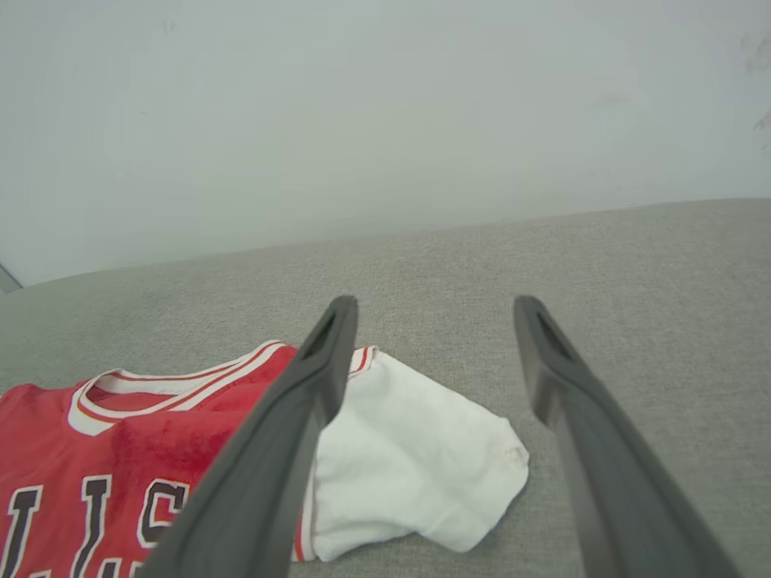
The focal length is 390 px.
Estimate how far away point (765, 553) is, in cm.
15.4
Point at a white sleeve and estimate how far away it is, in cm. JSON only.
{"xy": [419, 456], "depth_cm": 19.3}
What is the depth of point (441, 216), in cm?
60.9
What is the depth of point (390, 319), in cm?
30.9
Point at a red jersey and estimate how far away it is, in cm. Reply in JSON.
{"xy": [63, 484], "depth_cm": 18.8}
